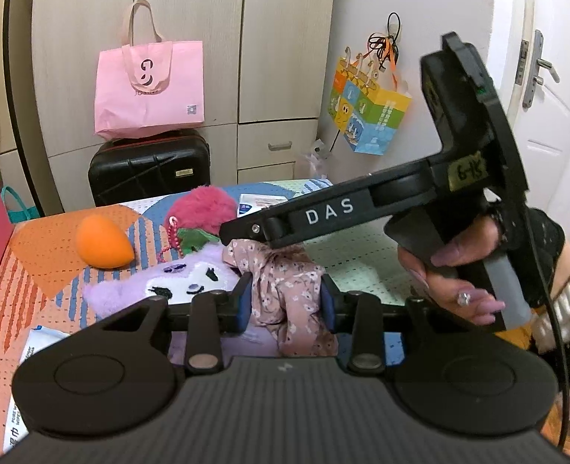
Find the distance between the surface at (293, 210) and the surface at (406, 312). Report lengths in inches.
2.5 inches

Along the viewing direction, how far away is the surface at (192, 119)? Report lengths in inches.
27.2 inches

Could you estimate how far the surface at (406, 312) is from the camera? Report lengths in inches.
3.5 inches

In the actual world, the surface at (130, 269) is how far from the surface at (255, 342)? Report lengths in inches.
5.0 inches

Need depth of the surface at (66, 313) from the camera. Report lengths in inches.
5.8 inches

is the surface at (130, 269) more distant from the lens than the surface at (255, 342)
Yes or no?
yes

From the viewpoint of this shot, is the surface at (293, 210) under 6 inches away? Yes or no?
yes

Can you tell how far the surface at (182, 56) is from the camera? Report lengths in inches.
24.8 inches

